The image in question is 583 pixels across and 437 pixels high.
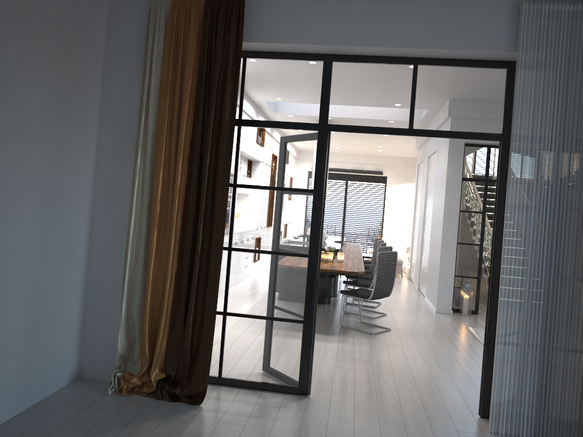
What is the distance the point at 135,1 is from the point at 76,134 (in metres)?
1.17

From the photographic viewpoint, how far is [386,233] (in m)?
16.3

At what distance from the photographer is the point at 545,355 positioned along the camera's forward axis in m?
3.50

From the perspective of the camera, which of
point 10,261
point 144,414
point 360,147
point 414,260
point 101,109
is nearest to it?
point 10,261

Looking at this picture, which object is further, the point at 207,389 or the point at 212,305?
the point at 207,389

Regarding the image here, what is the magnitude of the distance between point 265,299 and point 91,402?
1.43m

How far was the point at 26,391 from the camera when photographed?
3344 mm

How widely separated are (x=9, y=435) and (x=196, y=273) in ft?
4.86

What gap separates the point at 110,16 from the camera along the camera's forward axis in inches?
157

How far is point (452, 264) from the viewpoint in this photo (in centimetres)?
789

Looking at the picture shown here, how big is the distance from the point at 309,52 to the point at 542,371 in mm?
2901

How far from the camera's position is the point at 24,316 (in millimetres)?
3260

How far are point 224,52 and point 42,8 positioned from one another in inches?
48.5

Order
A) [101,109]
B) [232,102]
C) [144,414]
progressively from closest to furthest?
[144,414] < [232,102] < [101,109]

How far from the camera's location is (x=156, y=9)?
3919 mm

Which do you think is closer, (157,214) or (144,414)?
(144,414)

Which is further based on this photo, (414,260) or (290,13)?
(414,260)

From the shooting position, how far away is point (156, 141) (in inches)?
151

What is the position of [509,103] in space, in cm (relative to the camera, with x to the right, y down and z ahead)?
(164, -77, 381)

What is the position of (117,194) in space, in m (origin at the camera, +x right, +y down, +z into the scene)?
(-1.37, -0.09, 3.97)

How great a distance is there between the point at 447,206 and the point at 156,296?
5408 millimetres

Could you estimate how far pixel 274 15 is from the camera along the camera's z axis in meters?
3.83

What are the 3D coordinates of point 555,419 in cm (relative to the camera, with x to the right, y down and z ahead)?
(183, 149, 350)
